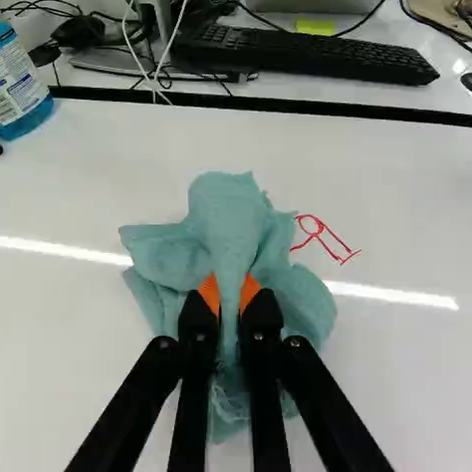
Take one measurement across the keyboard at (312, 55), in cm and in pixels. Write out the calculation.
Actual size ≈ 43.4 cm
Opposite edges: (174, 40), (436, 70)
Size in pixels = √((436 - 174)² + (70 - 40)²) = 264 px
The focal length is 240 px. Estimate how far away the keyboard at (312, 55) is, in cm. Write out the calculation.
Distance = focal length · actual size / size in pixels = 240 · 43.4 / 264 = 39.5 cm
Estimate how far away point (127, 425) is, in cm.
8.8
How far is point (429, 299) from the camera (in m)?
0.221
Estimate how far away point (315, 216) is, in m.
0.268
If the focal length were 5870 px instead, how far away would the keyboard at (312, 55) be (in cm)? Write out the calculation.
Distance = focal length · actual size / size in pixels = 5870 · 43.4 / 264 = 965.0 cm
